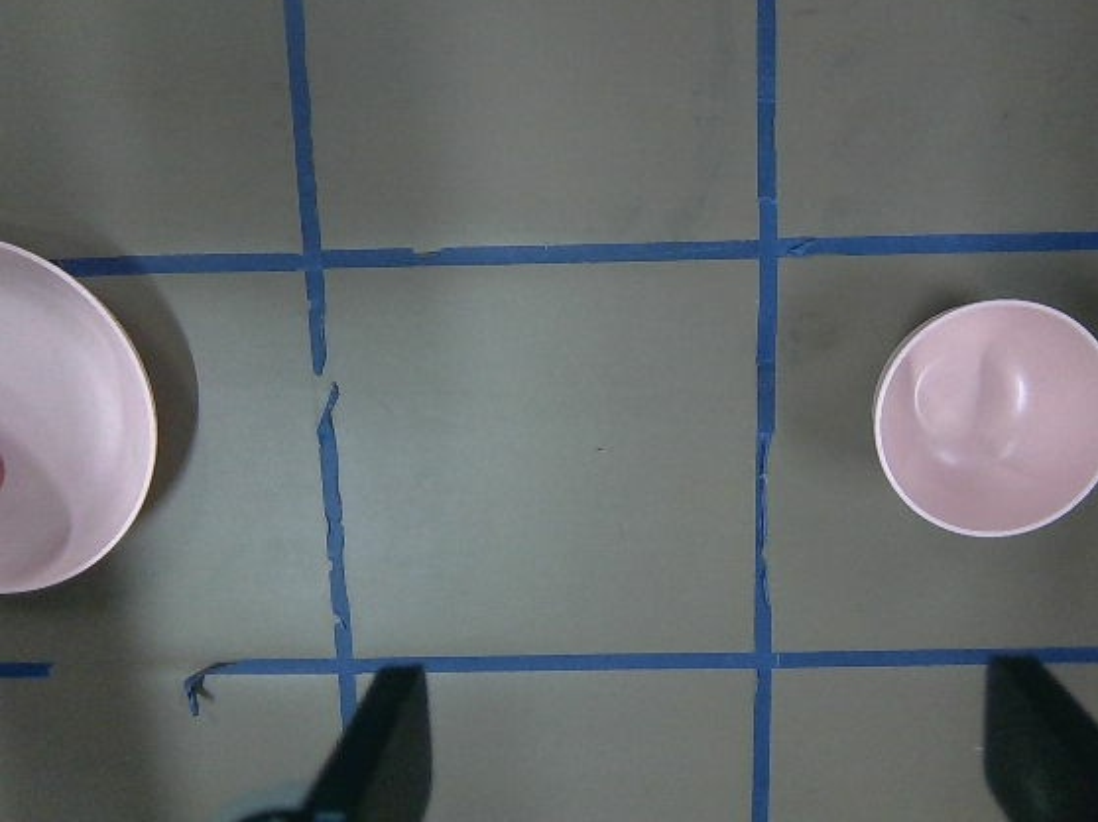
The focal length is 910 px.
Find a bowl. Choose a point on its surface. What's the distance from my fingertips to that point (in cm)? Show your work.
Where the fingertips would meet: at (701, 681), depth ~ 16.0 cm
Bowl: at (998, 394), depth ~ 49.7 cm
Ahead = object depth - fingertip depth = 49.7 - 16.0 = 33.7 cm
Right of the fingertips ~ 18.7 cm
Down from the fingertips ~ -3.5 cm
Straight-line distance = sqrt(ahead**2 + right**2 + down**2) = sqrt(33.7**2 + 18.7**2 + (-3.5)**2) = 38.7 cm
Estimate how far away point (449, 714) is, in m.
0.540
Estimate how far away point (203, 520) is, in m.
0.519
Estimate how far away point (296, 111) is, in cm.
47.8
